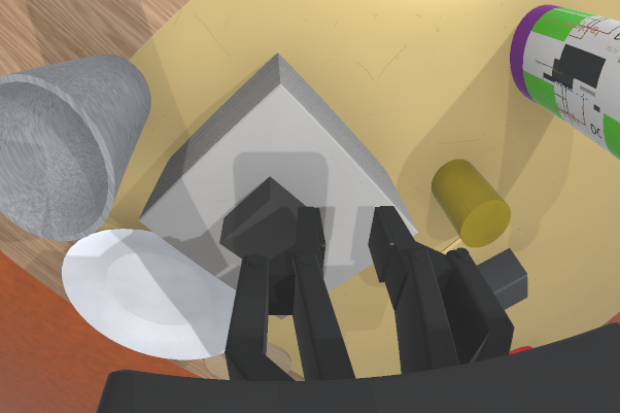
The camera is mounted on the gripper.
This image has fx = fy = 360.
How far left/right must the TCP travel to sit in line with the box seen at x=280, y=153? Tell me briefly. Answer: Something like 2.4 cm left.
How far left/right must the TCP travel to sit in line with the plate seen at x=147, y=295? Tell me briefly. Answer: Something like 13.5 cm left.
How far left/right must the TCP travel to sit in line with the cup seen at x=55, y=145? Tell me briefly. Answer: Something like 15.4 cm left.
